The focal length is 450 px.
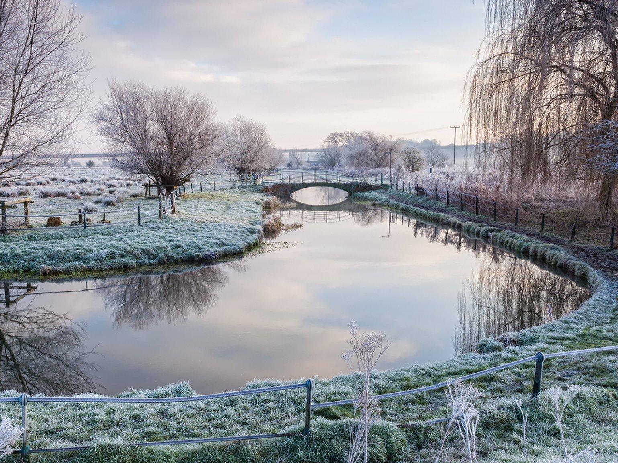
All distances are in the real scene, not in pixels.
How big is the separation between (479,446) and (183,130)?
23.0m

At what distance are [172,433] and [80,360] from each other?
12.7 ft

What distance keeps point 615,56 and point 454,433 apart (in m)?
9.74

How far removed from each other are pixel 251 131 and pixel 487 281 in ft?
128

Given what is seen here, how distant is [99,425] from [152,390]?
1.32 meters

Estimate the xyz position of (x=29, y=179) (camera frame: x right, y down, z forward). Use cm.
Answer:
(-2293, -428, 3690)

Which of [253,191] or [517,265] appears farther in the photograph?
[253,191]

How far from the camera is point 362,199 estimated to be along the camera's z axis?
123 ft

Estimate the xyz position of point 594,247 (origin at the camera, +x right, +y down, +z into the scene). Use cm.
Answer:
(839, 47, 1349)

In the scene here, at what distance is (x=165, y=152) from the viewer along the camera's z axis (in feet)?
79.9

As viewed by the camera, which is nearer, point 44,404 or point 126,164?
point 44,404

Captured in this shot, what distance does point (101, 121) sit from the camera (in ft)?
80.6

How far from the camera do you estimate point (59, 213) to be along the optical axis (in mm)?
20343

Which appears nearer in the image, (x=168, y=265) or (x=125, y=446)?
(x=125, y=446)

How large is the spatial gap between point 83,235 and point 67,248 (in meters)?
1.32

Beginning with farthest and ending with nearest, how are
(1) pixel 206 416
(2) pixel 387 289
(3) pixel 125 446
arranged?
(2) pixel 387 289 > (1) pixel 206 416 > (3) pixel 125 446

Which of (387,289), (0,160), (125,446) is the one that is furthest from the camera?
(0,160)

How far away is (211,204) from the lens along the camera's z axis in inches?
971

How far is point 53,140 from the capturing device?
15.1 m

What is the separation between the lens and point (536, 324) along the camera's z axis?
29.3 feet

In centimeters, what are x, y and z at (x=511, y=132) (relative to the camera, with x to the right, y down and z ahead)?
(526, -259, 1187)

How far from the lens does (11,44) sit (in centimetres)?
1413

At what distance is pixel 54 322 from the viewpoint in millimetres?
9287
